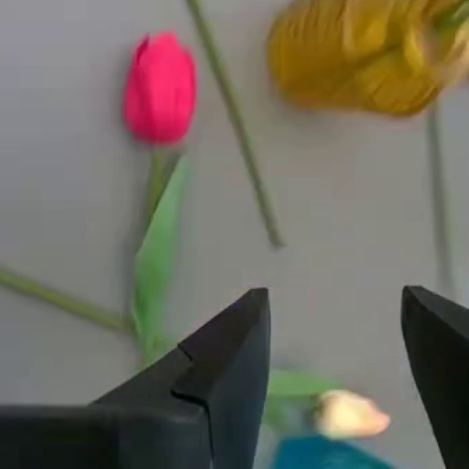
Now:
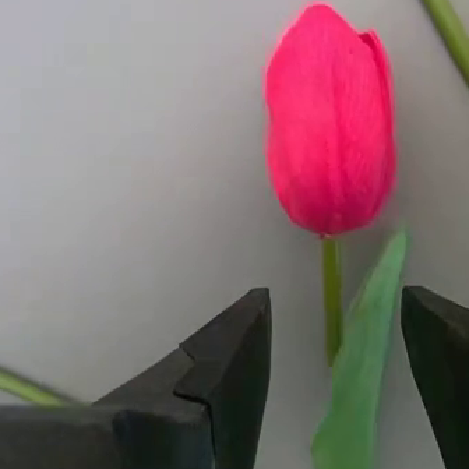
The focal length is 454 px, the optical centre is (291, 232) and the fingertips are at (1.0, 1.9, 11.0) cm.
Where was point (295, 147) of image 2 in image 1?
[153, 97]
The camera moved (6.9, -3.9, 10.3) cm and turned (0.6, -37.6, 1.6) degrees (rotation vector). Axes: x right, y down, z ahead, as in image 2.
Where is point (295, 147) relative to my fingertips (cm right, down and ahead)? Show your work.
Match in image 1: (153, 97)
Lens distortion: small
With the camera's turn undone = (153, 97) rotated by (-0.6, 37.6, -1.6) degrees = (459, 99)
Shift in x = 459 - 295 = 164 px
Pixels from centre = 459 - 291 = 168 px
Depth = (focal length × move right - pixels from centre × move ahead) / shift = (454 × 6.9 - 168 × 10.3) / 164 = (3132.6 - 1730.4) / 164 = 1402.2 / 164 = 8.6 cm
Right of the camera = (x - centre x) × depth / focal length = (295 - 291) × 8.6 / 454 = 0.1 cm
Down from the camera = (y - centre y) × depth / focal length = (147 - 232) × 8.6 / 454 = -1.6 cm
Offset = (right, down, depth) - fingertips = (0.1, -1.6, 8.6) - (1.0, 1.9, 11.0) = (-0.9, -3.5, -2.4) cm
If I closed now, would that point be between the fingertips? no
